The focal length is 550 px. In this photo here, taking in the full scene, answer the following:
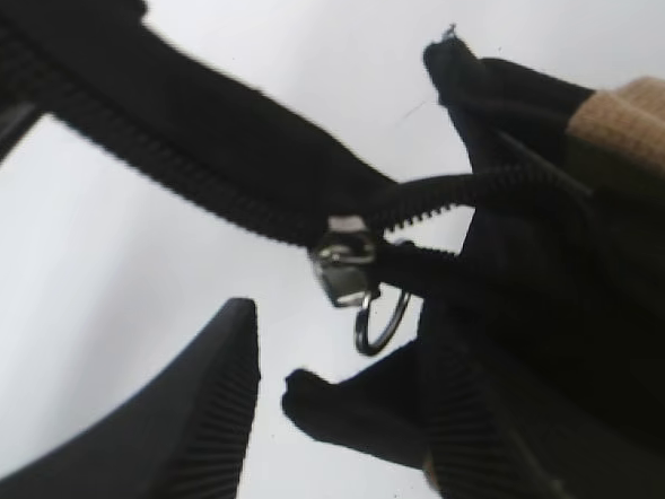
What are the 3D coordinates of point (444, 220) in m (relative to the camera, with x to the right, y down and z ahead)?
(0.061, -0.016, 0.303)

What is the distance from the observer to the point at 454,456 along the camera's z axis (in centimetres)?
9.5

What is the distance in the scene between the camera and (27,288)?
43.1cm

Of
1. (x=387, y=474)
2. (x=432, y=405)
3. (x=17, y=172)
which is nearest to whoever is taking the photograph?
(x=432, y=405)

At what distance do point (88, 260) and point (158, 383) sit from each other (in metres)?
0.356

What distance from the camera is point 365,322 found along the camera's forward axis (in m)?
0.311

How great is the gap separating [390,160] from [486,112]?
0.202m

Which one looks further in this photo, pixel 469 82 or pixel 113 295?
pixel 113 295

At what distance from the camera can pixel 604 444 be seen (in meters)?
0.068

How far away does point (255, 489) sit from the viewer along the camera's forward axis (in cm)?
32.6

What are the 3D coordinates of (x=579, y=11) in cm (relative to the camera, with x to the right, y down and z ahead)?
(12.9, -12.4, 28.5)

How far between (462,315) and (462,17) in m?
0.256

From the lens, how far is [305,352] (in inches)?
12.84

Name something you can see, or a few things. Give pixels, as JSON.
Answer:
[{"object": "zipper", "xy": [206, 166]}, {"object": "silver slider", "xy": [347, 259]}]

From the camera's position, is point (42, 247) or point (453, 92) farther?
point (42, 247)

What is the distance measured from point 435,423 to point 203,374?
0.152 feet

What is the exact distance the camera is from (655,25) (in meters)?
0.269

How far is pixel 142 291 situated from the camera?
38.3 cm
